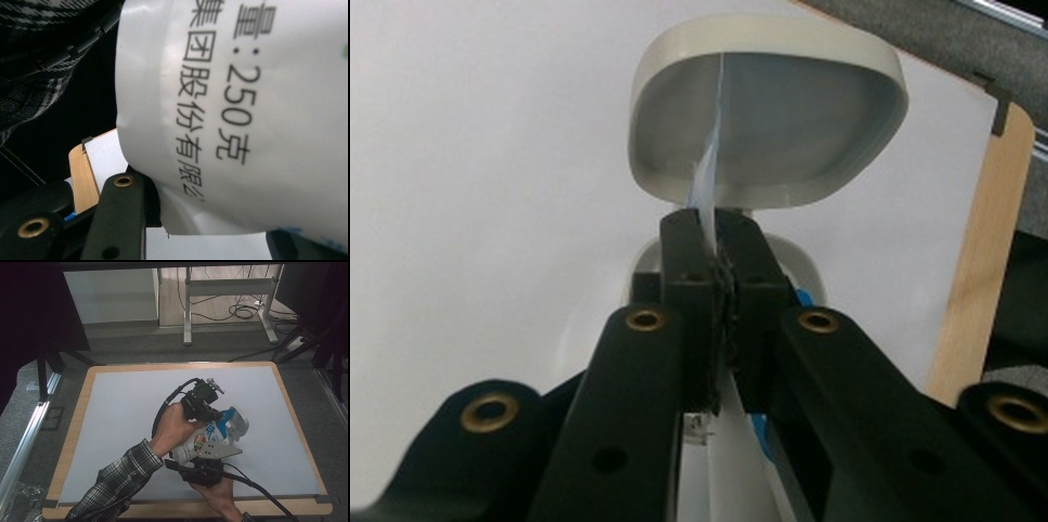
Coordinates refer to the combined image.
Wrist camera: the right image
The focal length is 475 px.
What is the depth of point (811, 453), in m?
0.073
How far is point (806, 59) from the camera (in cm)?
11.5
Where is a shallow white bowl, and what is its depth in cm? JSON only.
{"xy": [767, 120], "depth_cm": 13.8}
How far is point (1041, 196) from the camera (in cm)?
109.2
